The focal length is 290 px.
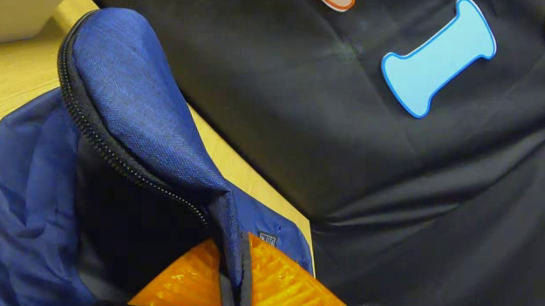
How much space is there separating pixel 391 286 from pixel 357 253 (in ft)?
0.530

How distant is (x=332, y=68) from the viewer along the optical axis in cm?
44.7

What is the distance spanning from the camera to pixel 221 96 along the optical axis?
0.477 m

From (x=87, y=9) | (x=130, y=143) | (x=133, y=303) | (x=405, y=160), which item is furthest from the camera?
(x=405, y=160)

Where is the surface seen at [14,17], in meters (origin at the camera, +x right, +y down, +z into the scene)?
(-0.270, -0.151, 0.162)

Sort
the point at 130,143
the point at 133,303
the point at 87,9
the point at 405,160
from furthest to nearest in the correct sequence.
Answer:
1. the point at 405,160
2. the point at 87,9
3. the point at 130,143
4. the point at 133,303

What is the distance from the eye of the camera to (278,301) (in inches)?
3.35

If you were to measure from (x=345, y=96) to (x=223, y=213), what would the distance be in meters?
0.417

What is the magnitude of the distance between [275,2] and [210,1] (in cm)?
10.5

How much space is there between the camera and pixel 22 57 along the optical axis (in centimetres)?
20.7

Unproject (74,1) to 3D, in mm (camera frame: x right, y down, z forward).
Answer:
(-343, -291, 324)

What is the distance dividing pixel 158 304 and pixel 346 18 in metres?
0.470

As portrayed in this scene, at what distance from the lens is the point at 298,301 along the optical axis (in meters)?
0.085

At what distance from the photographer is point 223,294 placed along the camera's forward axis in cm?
8.7

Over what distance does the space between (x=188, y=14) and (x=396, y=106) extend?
41.9 centimetres

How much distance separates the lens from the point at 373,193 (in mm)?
609

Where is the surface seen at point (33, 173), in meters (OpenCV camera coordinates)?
(-0.171, 0.025, 0.147)

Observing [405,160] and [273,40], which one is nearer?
[273,40]

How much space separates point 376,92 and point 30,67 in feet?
1.753

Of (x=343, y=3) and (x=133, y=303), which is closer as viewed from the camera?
(x=133, y=303)

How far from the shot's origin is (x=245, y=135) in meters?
0.524

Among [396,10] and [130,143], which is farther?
[396,10]

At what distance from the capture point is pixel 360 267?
2.447ft
